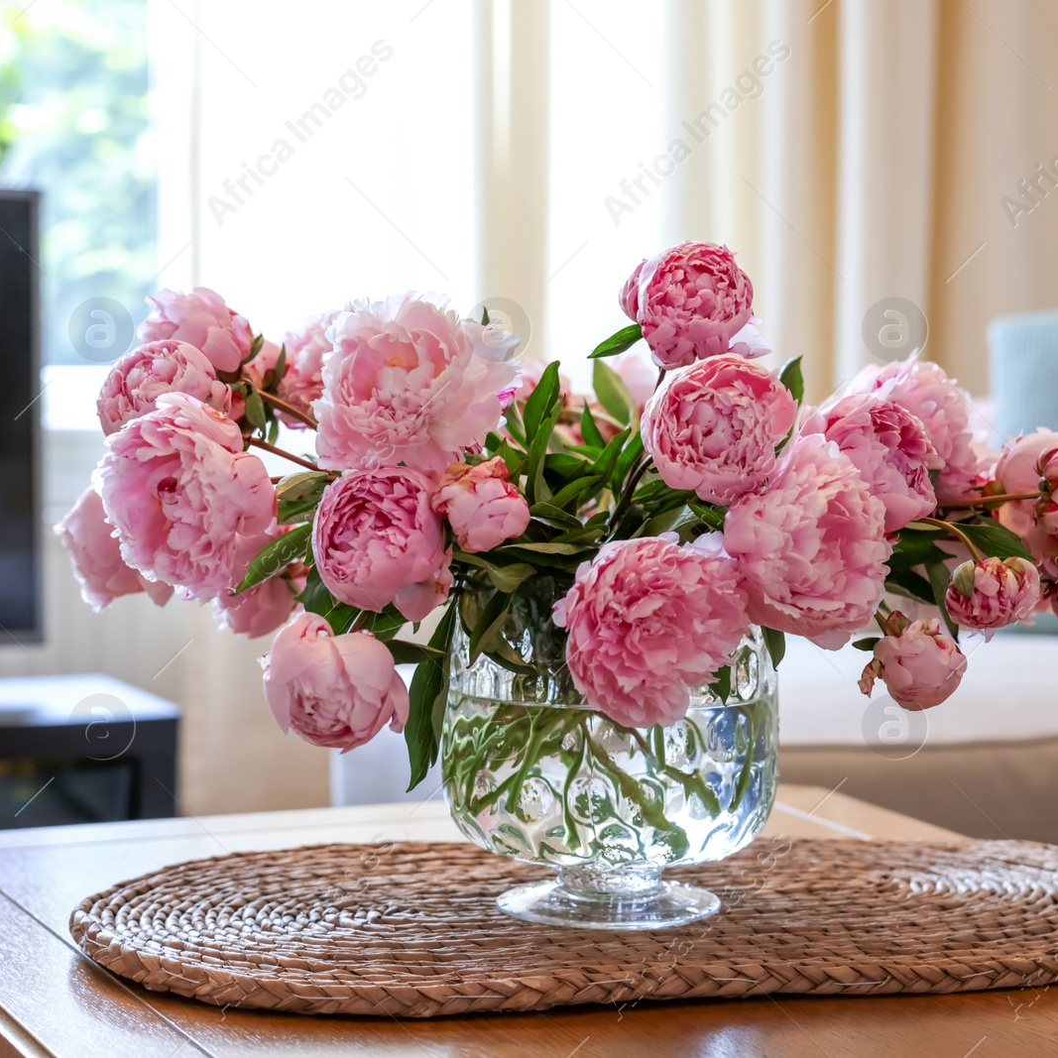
How wide is the glass vase from the gripper's point of view?
1: 0.084 m
2: 0.173 m
2

Now find how far the vase stem foot @ column 609, row 899 is from the bouquet of pink peonies @ column 574, row 505.
1: 0.315 m
2: 0.224 m
2

So how far away from us is the vase stem foot in this picture?
1: 3.230 m
2: 1.257 m
3: 2.015 m
2

Estimate the camera's range to the glass vase.
1: 5.342 m
2: 2.500 m
3: 1.170 m
3

The length of the vase stem foot is what?
1: 0.115 m
2: 0.213 m
3: 0.394 m
4: 0.062 m
1

How far are the glass vase @ column 602, row 777 and the woven wicker placemat @ column 523, row 965 from each other?
1: 0.046 m
2: 0.098 m
2

